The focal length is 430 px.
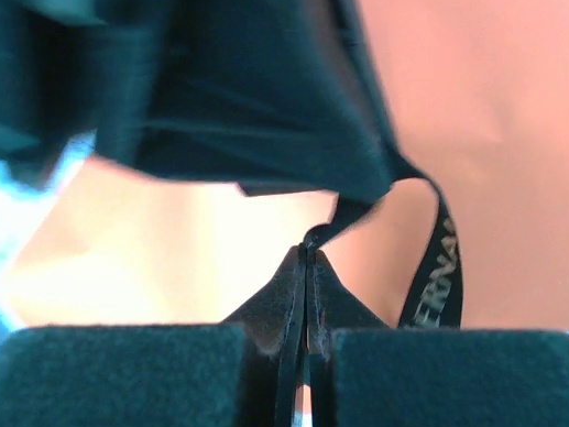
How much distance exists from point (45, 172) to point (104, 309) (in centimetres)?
13.5

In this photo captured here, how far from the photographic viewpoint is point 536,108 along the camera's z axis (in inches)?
6.76

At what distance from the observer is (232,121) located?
103 mm

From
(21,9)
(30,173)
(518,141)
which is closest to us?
(21,9)

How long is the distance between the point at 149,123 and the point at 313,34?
43 millimetres

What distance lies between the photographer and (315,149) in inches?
4.67

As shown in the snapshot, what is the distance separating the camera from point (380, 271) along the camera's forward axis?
190 mm

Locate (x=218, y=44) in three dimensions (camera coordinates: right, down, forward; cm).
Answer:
(-1.4, -3.5, 8.9)

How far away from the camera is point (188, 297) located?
20.3cm

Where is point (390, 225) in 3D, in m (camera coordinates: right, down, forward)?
(0.047, 0.005, 0.189)

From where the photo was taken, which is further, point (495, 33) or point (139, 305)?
point (139, 305)

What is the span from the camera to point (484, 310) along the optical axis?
0.180m

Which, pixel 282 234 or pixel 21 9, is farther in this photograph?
pixel 282 234

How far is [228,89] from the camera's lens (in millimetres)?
101

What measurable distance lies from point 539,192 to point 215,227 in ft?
0.458

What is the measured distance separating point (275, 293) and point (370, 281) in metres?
0.097

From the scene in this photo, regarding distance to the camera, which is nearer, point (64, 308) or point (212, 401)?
point (212, 401)

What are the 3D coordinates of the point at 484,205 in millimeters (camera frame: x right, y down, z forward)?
(84, -3, 176)

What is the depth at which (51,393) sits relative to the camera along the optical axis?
0.033 metres

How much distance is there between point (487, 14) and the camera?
0.594ft

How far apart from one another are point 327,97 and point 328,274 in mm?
47

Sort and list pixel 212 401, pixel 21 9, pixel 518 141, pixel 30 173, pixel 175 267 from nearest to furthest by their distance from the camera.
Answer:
pixel 212 401, pixel 21 9, pixel 30 173, pixel 518 141, pixel 175 267

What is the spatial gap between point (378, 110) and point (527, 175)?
0.093 metres
